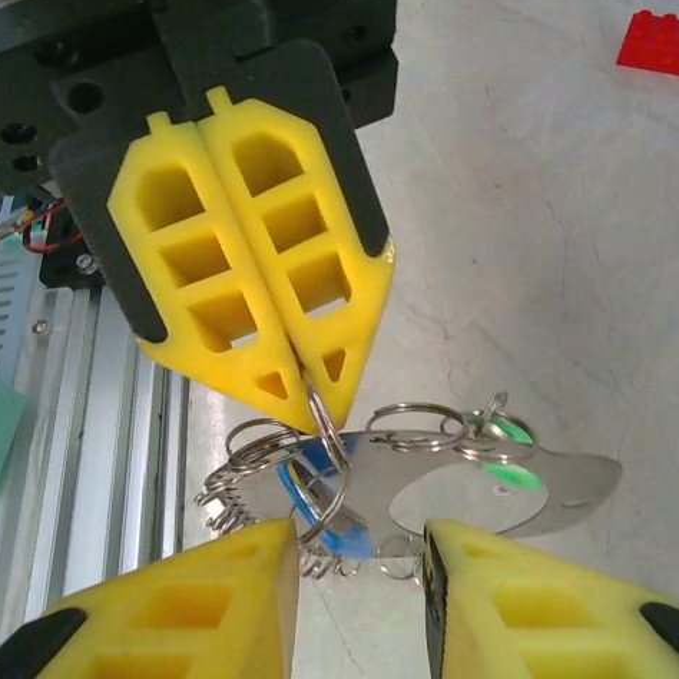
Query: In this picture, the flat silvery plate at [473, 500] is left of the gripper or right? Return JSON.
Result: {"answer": "right"}
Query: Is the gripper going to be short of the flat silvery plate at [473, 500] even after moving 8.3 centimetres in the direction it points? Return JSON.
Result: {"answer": true}
